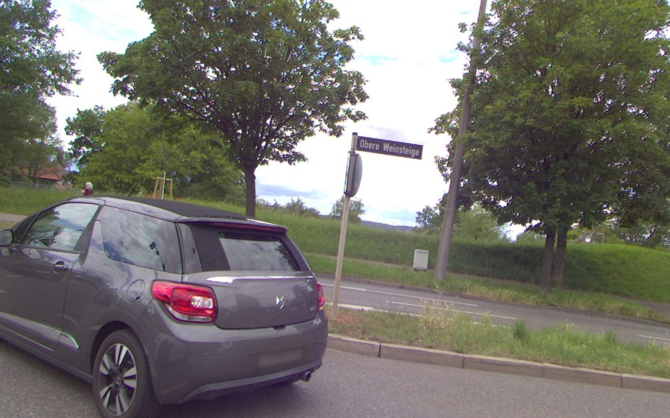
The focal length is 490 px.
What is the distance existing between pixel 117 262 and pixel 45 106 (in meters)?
25.3

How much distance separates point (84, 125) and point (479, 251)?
5476cm

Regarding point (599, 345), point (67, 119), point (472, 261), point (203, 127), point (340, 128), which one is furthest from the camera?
point (67, 119)

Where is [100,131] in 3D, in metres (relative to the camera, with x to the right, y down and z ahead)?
(-28.18, -8.96, 63.07)

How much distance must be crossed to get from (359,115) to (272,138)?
2949 mm

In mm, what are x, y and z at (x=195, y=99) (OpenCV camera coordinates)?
(-4416, -3391, 16492)

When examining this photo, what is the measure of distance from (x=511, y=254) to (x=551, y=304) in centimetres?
911

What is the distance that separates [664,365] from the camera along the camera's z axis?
6.34 meters

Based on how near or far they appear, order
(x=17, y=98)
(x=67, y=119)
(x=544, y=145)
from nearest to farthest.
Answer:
1. (x=544, y=145)
2. (x=17, y=98)
3. (x=67, y=119)

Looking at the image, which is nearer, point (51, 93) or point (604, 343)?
point (604, 343)

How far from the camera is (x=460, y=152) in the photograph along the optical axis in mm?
16104

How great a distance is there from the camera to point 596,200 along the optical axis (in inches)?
565

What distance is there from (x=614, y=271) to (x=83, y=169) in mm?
52968

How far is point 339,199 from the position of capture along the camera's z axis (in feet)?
222

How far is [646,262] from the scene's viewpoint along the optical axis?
24357 mm

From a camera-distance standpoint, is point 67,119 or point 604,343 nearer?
point 604,343

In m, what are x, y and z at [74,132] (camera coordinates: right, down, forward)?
(-30.67, -8.71, 62.19)

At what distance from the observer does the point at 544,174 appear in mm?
17166

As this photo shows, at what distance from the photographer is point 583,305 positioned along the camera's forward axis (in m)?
14.8

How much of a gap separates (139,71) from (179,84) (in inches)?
80.8

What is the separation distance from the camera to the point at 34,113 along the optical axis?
79.2 feet

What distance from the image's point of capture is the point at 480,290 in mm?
14989
